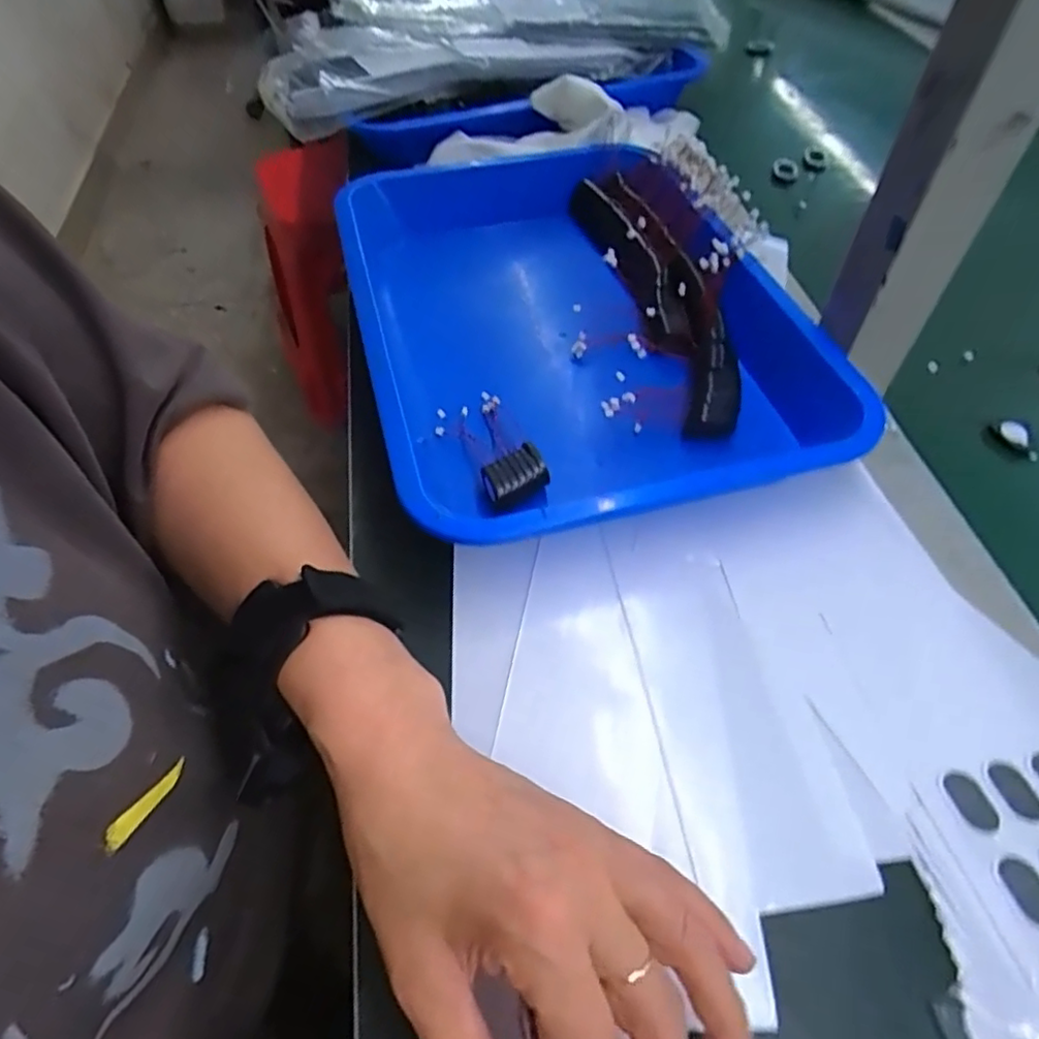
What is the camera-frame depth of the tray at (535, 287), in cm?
44.4
